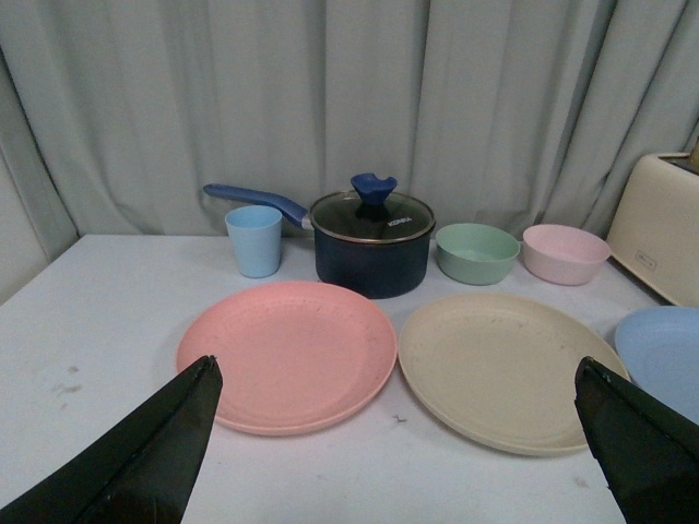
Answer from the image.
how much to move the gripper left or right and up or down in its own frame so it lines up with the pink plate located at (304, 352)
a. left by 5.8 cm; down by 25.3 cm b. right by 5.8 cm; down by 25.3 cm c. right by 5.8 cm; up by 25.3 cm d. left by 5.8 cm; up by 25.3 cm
a. left by 5.8 cm; down by 25.3 cm
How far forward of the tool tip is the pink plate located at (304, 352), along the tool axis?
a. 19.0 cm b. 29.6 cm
b. 29.6 cm
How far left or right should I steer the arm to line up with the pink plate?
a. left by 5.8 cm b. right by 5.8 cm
a. left by 5.8 cm
